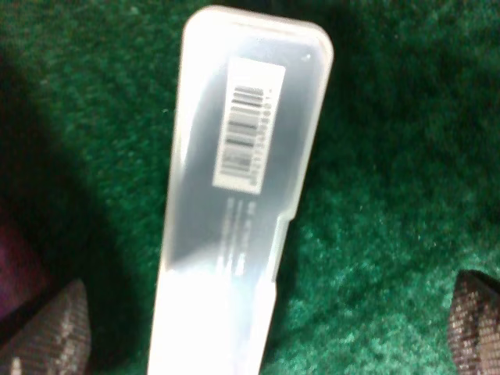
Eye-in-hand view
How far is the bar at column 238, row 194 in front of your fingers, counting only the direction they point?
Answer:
1.8 centimeters
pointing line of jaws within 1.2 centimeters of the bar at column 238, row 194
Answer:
no
